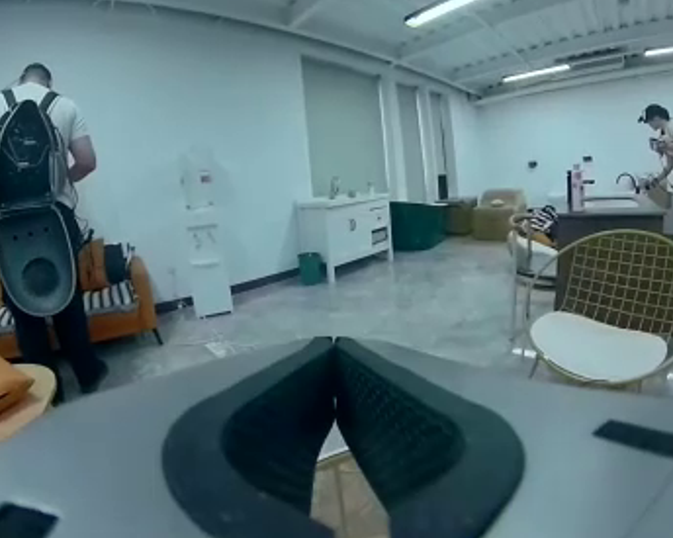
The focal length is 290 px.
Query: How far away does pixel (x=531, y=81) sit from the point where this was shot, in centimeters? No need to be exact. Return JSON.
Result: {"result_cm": 400}
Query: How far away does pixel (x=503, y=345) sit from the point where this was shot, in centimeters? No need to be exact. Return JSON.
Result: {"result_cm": 162}
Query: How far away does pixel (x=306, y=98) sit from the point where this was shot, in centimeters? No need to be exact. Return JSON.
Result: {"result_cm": 288}
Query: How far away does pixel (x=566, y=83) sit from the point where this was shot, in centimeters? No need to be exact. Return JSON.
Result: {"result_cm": 370}
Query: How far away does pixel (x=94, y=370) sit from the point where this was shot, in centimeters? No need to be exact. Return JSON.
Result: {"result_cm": 139}
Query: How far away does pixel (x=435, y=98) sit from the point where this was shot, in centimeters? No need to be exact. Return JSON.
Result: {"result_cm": 435}
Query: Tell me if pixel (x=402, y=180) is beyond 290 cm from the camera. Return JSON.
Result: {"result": true}
